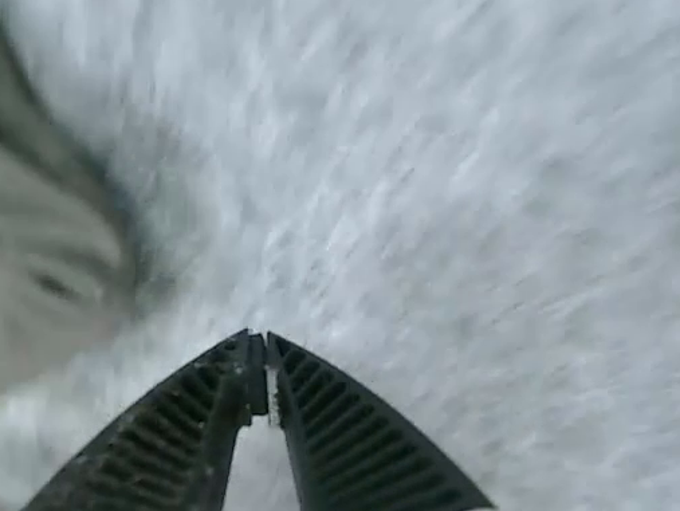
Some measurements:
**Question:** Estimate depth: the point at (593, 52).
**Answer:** ~14.6 centimeters

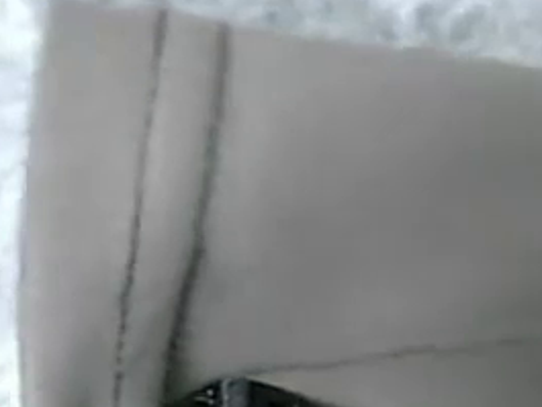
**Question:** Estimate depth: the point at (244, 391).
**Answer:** ~12.7 centimeters

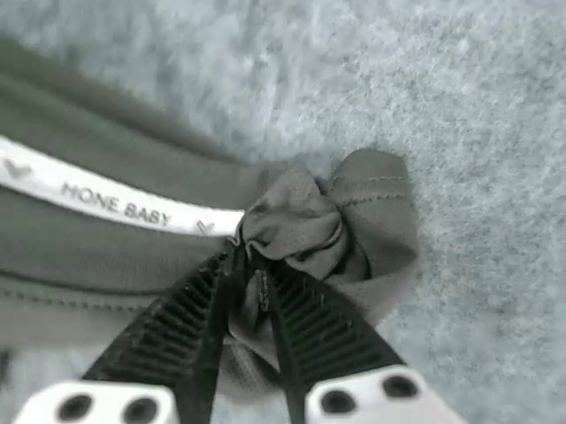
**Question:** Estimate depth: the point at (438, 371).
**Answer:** ~14.4 centimeters

